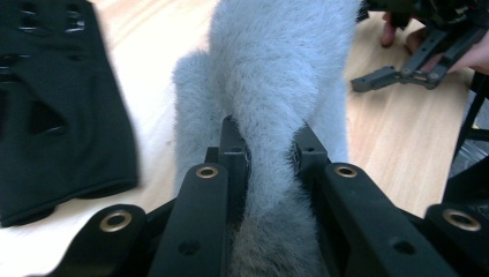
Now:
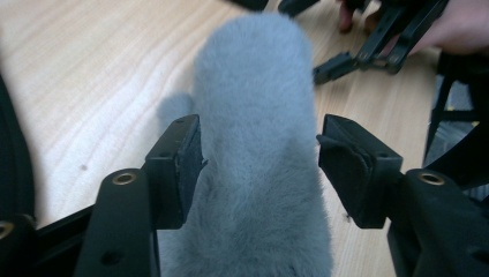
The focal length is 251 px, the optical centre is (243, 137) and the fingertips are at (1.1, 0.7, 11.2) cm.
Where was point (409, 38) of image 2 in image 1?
[451, 59]
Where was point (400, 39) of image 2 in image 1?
[443, 59]
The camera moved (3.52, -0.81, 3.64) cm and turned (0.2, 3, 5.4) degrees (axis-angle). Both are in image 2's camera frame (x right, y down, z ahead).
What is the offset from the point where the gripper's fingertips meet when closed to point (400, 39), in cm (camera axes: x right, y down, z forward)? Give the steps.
Match in image 1: (443, 59)
Lens distortion: small
With the camera's turn undone = (443, 59) rotated by (-0.2, -3, -5.4) degrees = (414, 46)
Disparity in x = 414 − 400 = 14 px
Pixels from centre = 414 − 243 = 171 px
Depth = (focal length × move right − pixels from centre × move ahead) ÷ disparity = (251 × 3.52 − 171 × 3.64) ÷ 14 = (883.52 − 622.44) ÷ 14 = 261.08 ÷ 14 = 18.6 cm
Right of the camera ≈ 11.8 cm
Down from the camera ≈ -7.4 cm
From the fingertips = (right, down, depth) − fingertips = (11.8, -7.4, 18.6) − (1.1, 0.7, 11.2) = (10.7, -8.1, 7.4) cm
Between the fingers? no
